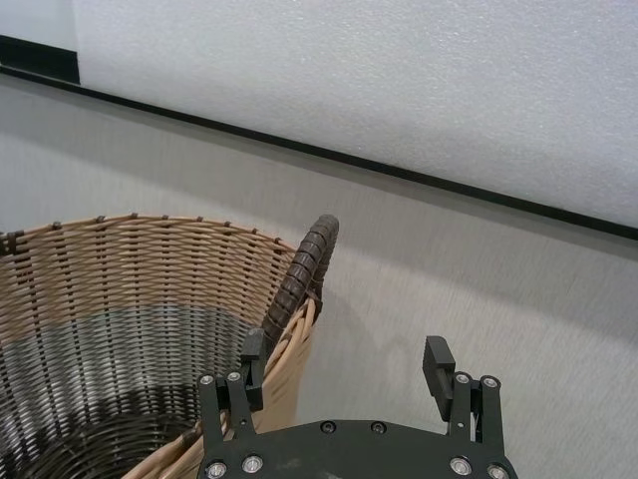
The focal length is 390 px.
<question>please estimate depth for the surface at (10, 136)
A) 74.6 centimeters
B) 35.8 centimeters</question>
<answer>A</answer>
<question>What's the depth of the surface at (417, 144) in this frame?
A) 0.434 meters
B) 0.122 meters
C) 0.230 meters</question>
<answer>A</answer>
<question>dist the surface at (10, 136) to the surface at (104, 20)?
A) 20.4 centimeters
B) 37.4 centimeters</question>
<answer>B</answer>
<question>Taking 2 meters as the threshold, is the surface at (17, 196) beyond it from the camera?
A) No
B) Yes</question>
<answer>A</answer>
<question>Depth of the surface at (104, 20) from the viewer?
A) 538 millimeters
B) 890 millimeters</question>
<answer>A</answer>
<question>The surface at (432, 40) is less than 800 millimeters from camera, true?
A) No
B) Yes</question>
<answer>B</answer>
